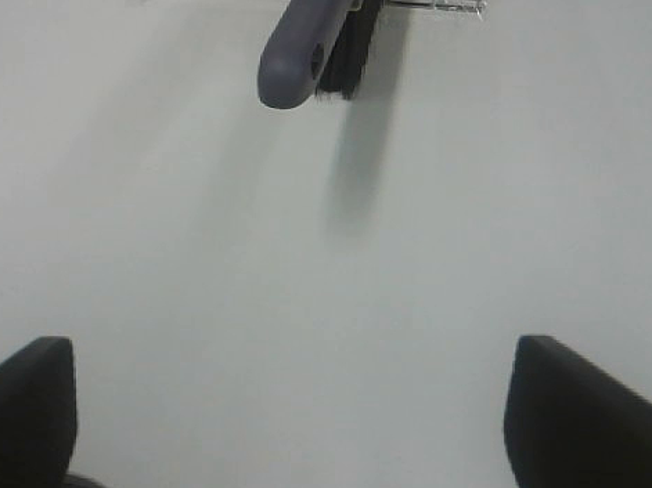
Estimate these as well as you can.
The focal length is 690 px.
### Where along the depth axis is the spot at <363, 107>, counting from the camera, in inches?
Roughly 19.5 inches

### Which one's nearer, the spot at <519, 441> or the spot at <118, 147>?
The spot at <519, 441>

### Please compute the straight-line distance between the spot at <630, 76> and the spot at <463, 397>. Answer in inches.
Roughly 11.7 inches

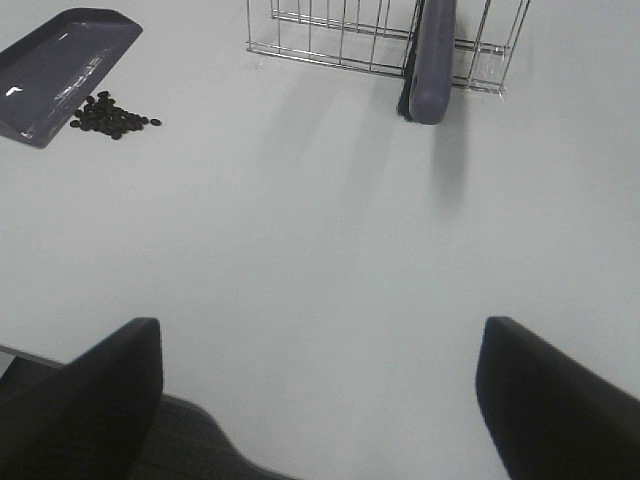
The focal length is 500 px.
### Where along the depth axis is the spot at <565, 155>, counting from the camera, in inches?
Roughly 19.8 inches

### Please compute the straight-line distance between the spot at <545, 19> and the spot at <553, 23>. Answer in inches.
Roughly 0.5 inches

